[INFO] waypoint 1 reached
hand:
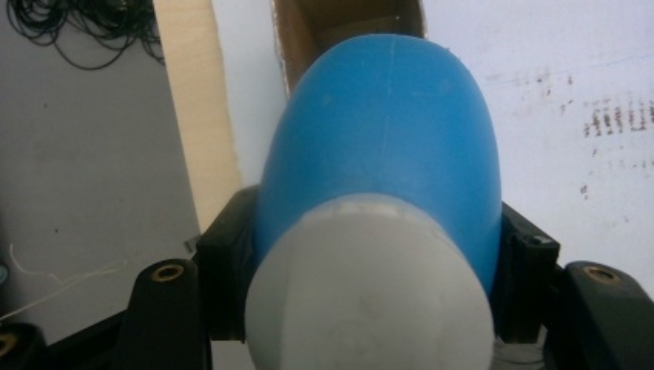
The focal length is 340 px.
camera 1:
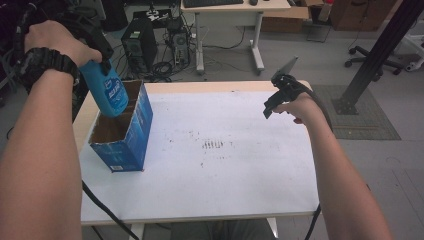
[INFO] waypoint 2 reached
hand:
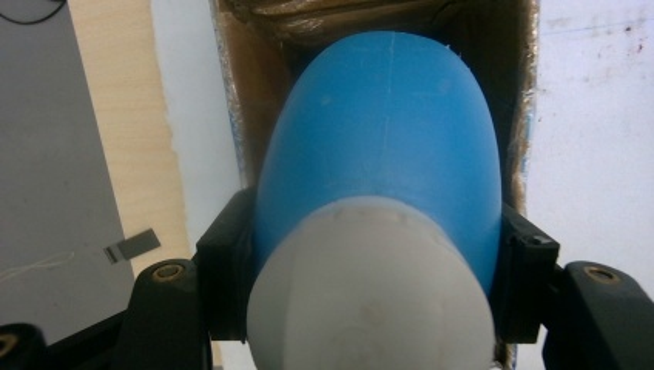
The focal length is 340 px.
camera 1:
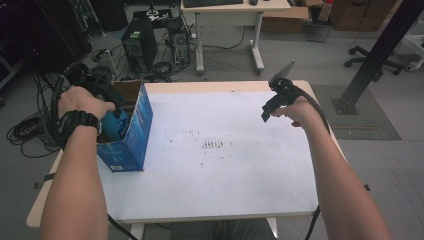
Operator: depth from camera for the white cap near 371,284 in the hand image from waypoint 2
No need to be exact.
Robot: 55 mm
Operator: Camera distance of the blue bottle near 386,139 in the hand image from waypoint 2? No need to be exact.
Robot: 74 mm
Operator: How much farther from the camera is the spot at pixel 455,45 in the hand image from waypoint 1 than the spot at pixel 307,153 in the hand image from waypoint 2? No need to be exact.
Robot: 303 mm
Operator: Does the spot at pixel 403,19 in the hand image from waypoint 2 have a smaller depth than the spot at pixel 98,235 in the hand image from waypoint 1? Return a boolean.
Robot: true
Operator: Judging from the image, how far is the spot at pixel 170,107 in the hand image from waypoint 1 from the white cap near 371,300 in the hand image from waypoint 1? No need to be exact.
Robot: 1225 mm
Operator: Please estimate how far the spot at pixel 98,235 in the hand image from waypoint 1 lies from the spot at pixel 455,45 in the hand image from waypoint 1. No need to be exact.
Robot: 1364 mm
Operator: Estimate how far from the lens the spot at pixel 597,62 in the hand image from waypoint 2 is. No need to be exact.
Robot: 254 mm
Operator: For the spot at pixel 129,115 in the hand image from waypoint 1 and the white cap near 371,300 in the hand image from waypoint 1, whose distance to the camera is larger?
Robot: the spot at pixel 129,115 in the hand image from waypoint 1
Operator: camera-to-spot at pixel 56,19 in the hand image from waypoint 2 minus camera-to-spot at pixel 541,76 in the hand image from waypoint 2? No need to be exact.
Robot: 670 mm
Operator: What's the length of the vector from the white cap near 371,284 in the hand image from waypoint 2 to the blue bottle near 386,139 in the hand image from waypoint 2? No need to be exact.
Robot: 33 mm
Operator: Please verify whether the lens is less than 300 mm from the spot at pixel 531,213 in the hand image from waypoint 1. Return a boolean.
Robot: false
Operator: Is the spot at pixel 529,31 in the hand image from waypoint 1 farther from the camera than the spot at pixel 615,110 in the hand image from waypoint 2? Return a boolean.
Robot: true
